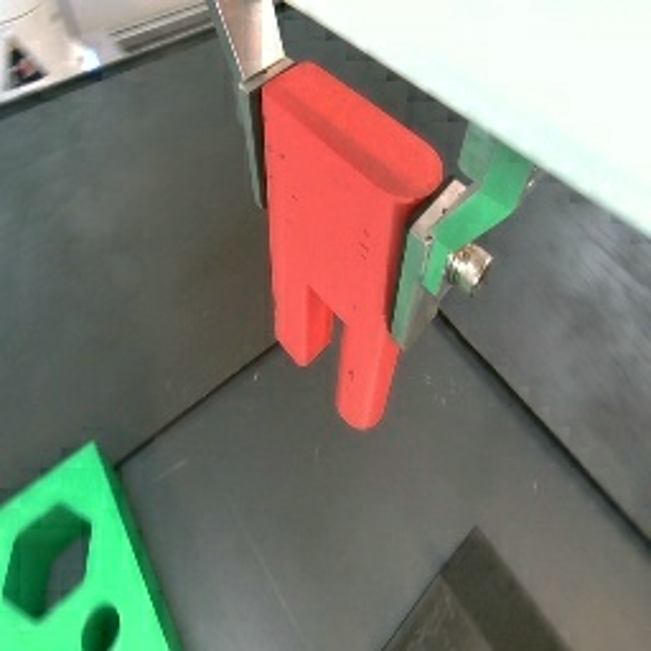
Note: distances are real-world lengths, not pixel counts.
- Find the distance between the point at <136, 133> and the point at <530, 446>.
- The distance is about 39 cm.
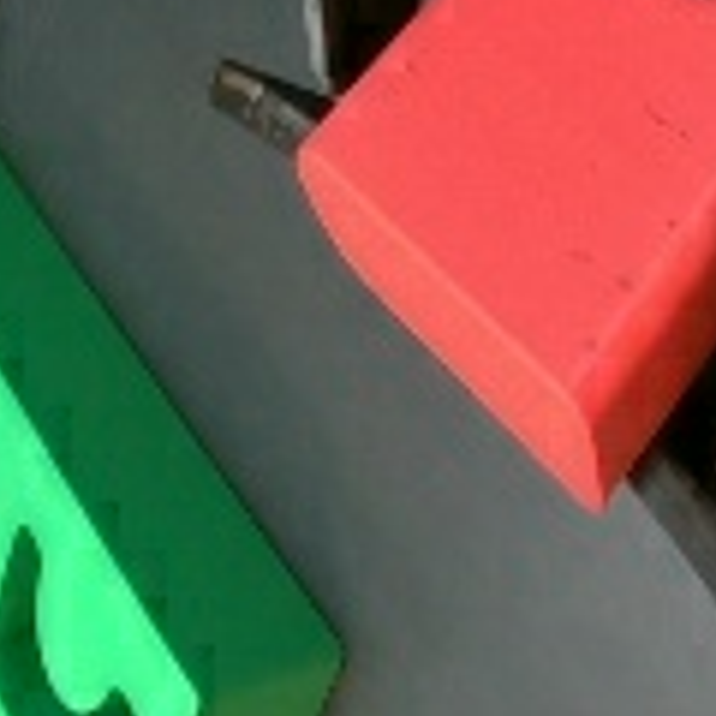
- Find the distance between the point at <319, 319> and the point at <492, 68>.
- The distance is about 13 cm.
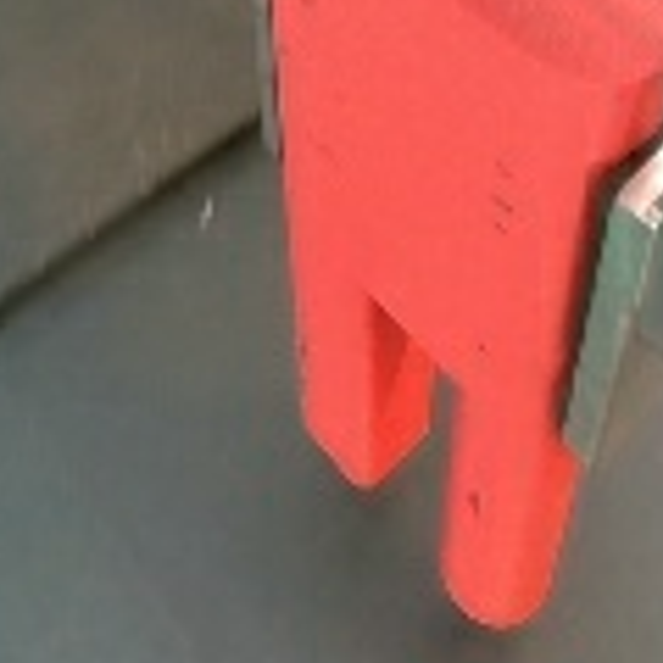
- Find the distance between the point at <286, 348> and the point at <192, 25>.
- The distance is about 8 cm.
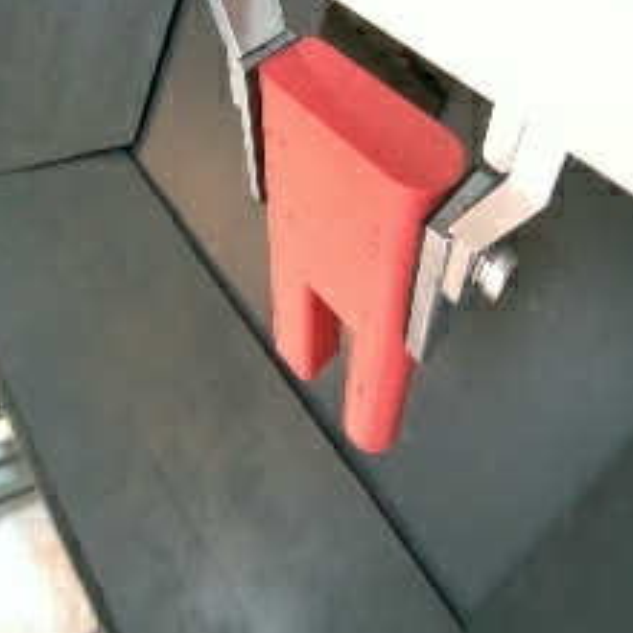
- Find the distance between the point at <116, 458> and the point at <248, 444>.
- The distance is about 12 cm.
